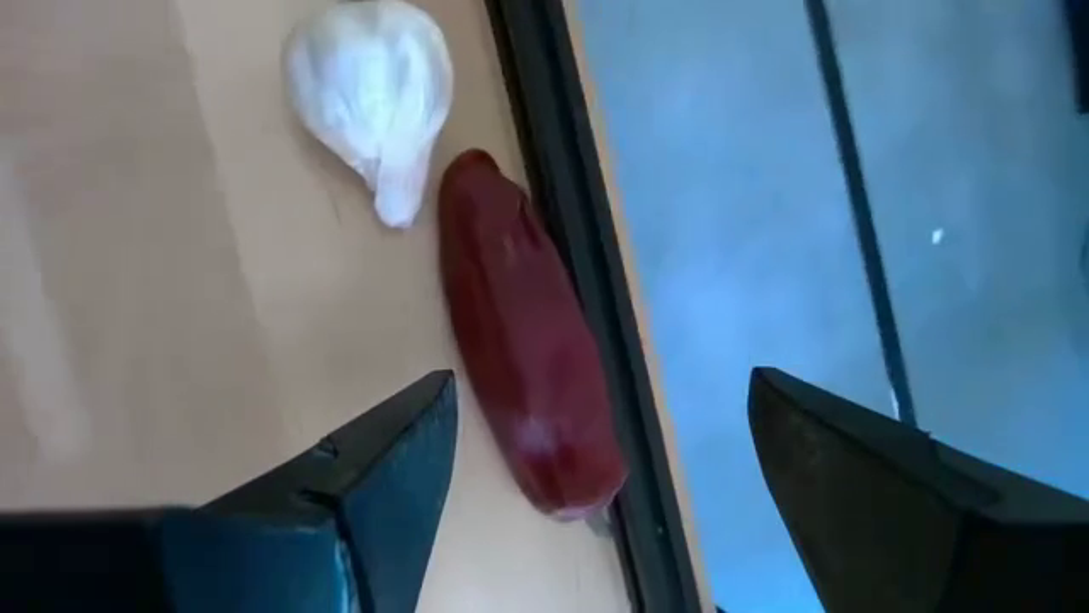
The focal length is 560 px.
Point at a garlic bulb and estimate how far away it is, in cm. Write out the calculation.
Location: (376, 94)
Edges: (296, 114), (448, 114)
Apparent span = 448 - 296 = 152 px
True span ≈ 4.3 cm
Depth = focal length * true span / apparent span = 560 * 4.3 / 152 = 15.8 cm
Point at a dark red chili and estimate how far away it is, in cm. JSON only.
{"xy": [530, 383], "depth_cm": 17.8}
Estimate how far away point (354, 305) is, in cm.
18.6
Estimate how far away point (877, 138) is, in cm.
153.2
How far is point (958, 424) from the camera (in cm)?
164.4
